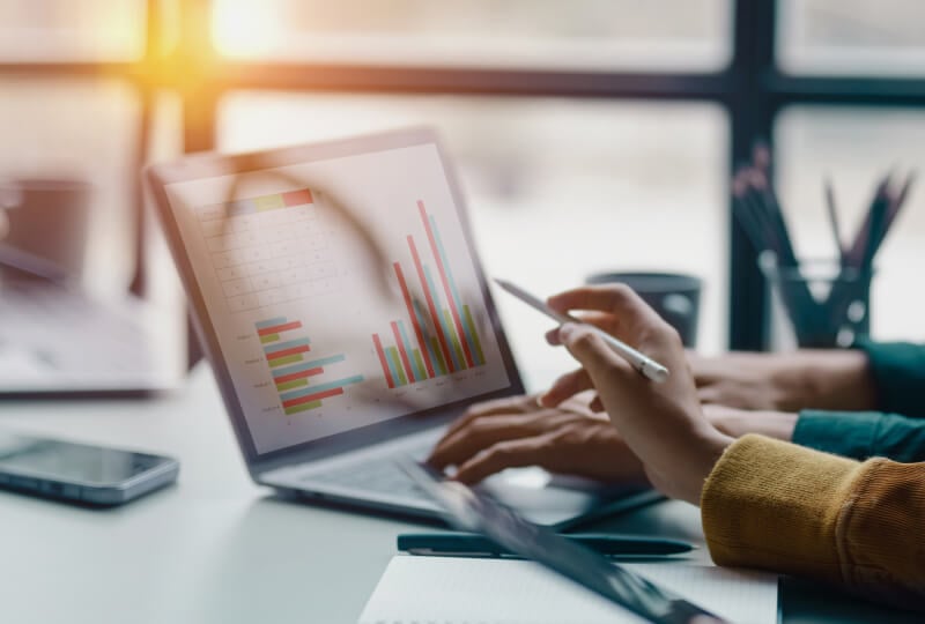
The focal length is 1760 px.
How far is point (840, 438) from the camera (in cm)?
109.9
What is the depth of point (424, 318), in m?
1.171
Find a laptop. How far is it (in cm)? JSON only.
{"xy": [350, 319], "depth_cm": 114.7}
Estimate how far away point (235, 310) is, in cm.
111.2
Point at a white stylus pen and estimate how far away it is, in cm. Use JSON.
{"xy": [611, 340], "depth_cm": 107.3}
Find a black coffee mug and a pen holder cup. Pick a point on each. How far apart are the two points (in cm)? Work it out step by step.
Black coffee mug: pixel (664, 297), depth ≈ 130.9 cm
Pen holder cup: pixel (816, 303), depth ≈ 137.1 cm
Offset across the image ≈ 12.6 cm
Depth offset = 137.1 - 130.9 = 6.2 cm
Distance = √(offset across the image² + depth offset²) = √(12.6² + 6.2²) = 14.0 cm
